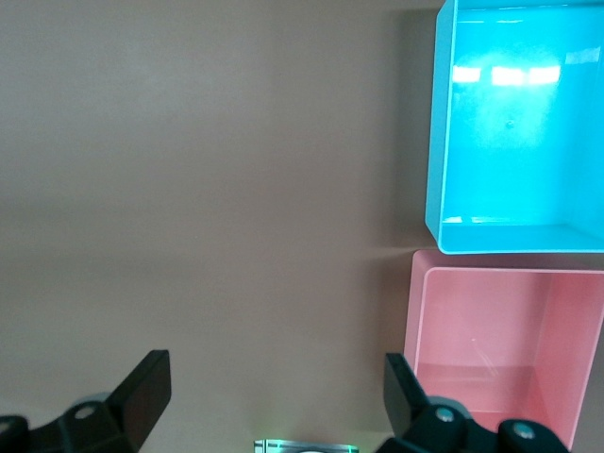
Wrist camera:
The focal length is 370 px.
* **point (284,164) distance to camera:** 54.9 centimetres
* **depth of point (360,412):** 65.8 centimetres
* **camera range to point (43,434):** 10.3 centimetres
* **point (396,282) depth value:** 58.9 centimetres
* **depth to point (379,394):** 64.5 centimetres
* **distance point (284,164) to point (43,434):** 47.4 centimetres
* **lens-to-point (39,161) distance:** 56.5 centimetres
